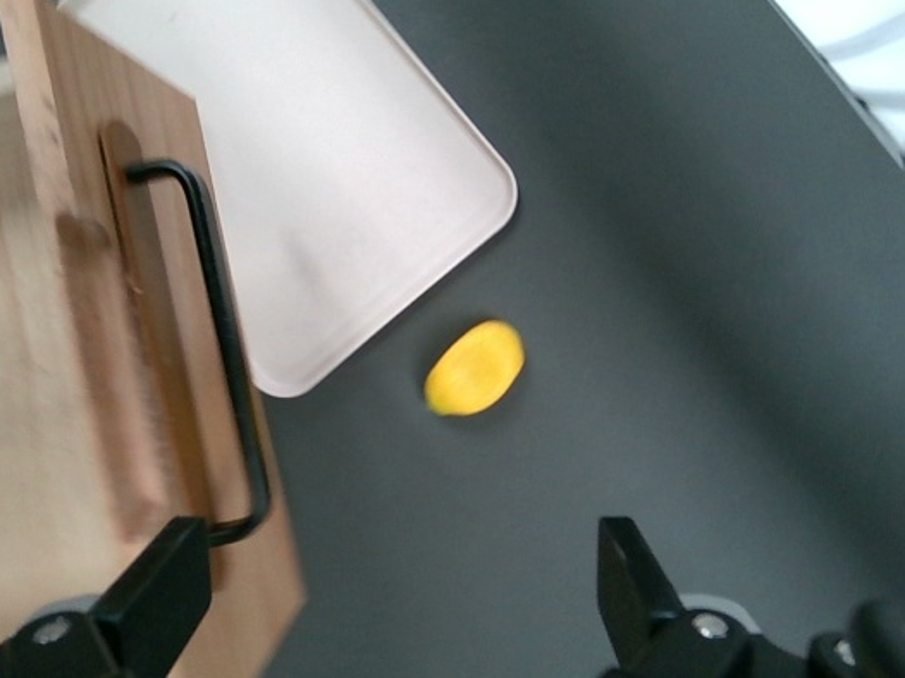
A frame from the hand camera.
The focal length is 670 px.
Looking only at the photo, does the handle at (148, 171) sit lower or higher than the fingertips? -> higher
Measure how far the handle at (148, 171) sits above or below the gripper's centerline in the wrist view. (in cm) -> up 9.2
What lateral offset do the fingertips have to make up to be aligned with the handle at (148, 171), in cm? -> left 11.5
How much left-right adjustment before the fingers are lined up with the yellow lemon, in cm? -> right 3.7
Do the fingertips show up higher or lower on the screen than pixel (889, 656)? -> higher
